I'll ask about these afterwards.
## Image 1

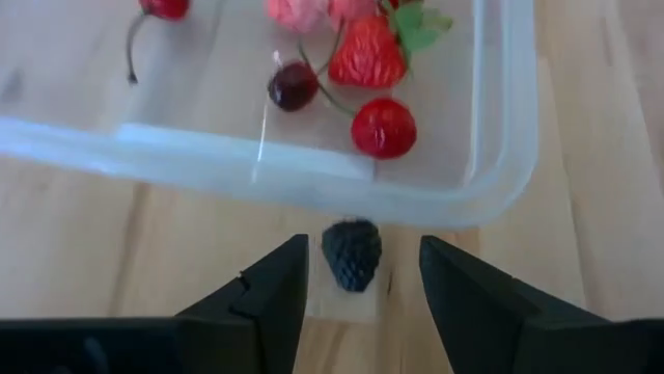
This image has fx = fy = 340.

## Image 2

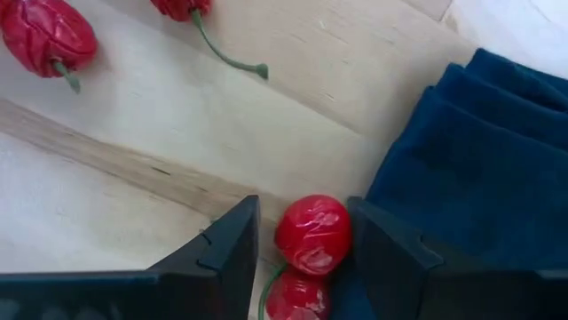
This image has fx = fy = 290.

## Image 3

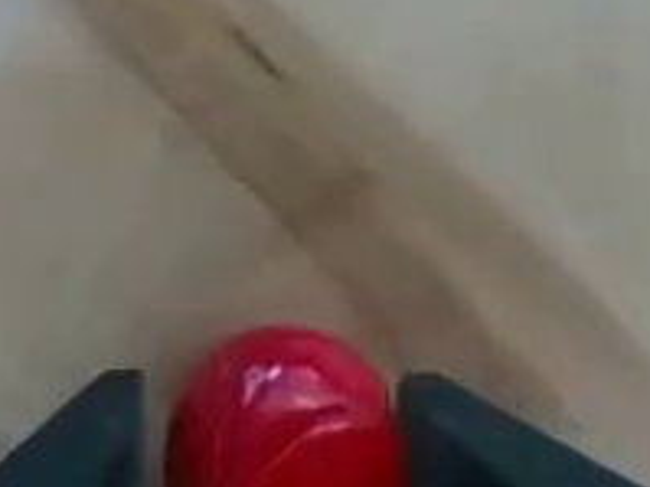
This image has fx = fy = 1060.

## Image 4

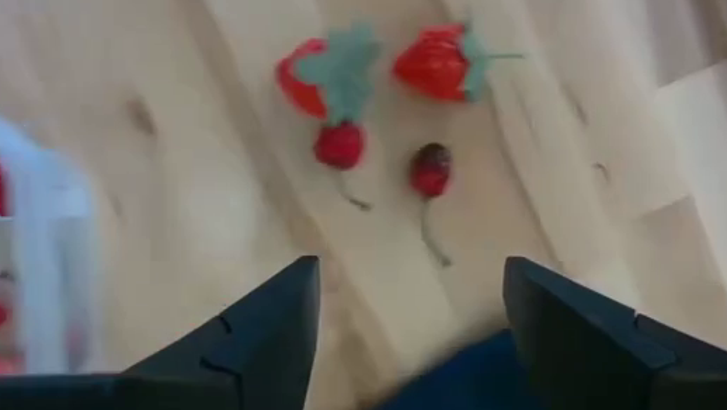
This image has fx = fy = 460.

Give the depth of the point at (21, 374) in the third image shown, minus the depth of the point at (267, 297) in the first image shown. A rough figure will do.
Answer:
45 mm.
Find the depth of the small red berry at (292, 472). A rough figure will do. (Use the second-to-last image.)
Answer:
~97 mm.
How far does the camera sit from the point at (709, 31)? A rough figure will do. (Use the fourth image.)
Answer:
~210 mm.
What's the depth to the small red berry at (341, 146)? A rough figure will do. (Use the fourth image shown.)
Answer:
~196 mm.
